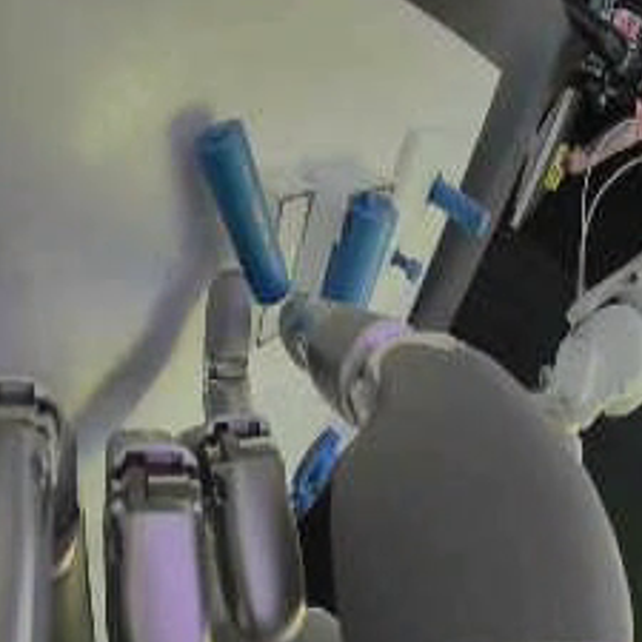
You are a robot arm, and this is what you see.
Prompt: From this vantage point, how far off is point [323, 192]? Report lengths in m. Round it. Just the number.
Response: 0.14

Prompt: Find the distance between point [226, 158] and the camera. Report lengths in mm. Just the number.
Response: 98

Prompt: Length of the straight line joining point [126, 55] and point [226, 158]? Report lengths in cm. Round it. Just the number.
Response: 3

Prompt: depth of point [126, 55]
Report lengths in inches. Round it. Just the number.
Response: 3

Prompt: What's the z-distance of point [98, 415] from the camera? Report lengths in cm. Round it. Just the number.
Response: 11

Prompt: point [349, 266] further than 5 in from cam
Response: yes

